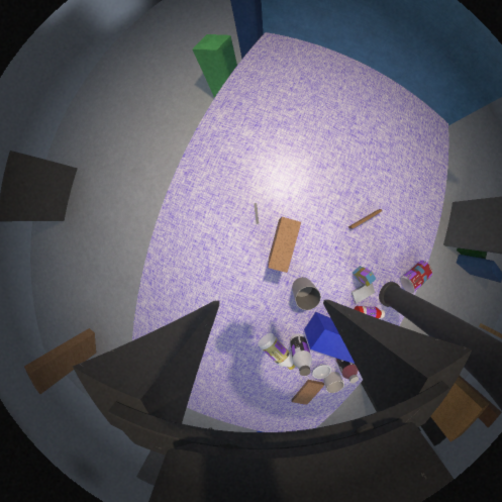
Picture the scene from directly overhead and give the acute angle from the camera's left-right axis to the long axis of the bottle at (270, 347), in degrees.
51°
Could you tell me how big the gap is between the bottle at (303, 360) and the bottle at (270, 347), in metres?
0.013 metres
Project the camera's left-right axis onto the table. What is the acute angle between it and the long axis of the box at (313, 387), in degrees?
67°
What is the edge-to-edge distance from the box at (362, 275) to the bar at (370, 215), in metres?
0.124 metres
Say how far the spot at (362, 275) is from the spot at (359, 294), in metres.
0.094 metres
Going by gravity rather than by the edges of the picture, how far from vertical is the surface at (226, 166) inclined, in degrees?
90°
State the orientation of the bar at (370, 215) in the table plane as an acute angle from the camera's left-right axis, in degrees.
28°
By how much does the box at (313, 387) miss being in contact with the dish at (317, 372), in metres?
0.027 metres
